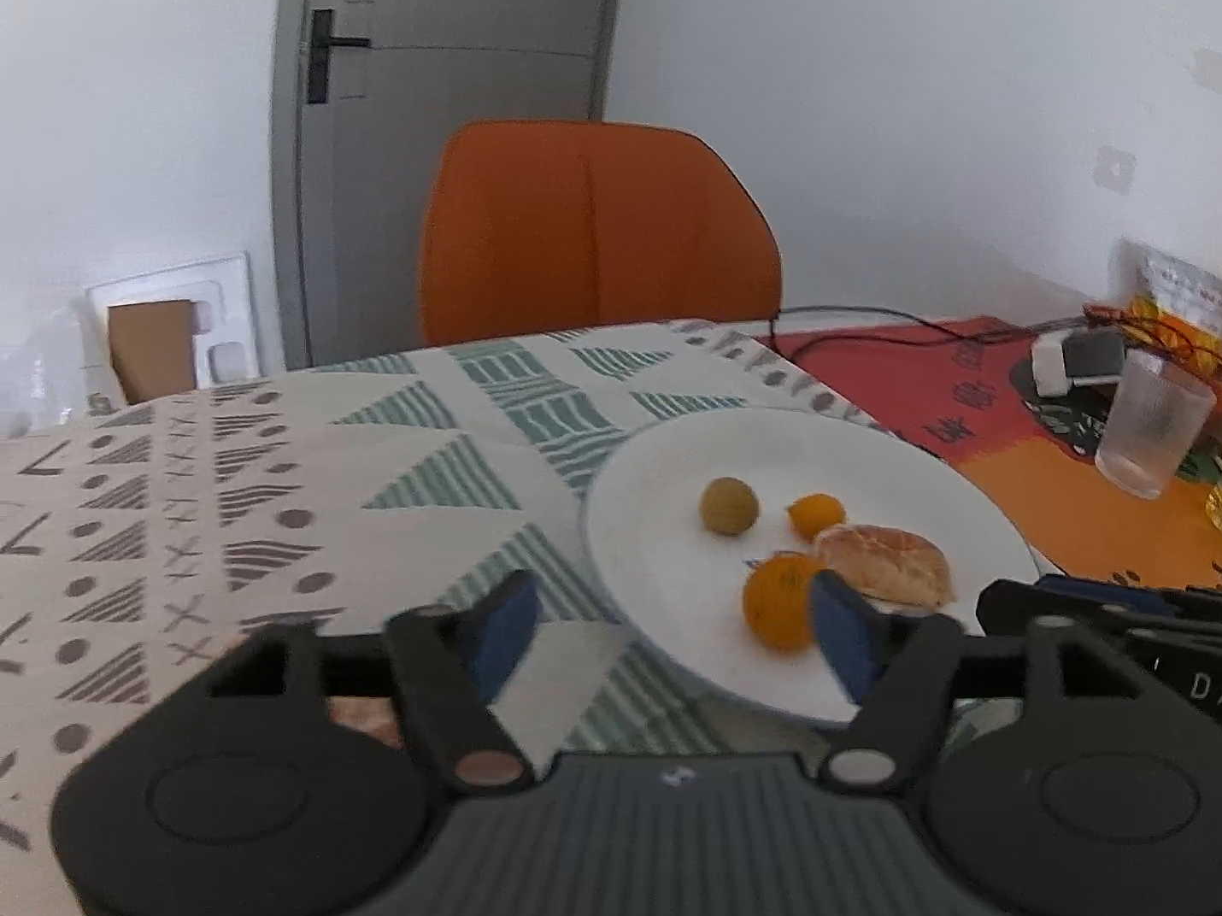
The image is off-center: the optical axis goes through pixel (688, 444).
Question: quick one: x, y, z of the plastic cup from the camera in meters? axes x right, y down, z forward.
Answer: (0.366, -0.019, 0.379)

